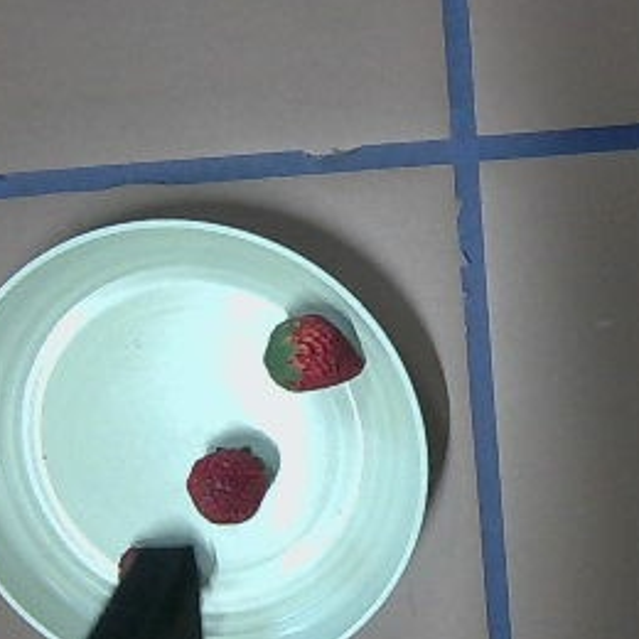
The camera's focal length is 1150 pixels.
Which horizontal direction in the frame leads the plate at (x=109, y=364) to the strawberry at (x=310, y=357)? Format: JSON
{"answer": "right"}
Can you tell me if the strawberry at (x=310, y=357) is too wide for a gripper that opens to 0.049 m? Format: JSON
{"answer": false}
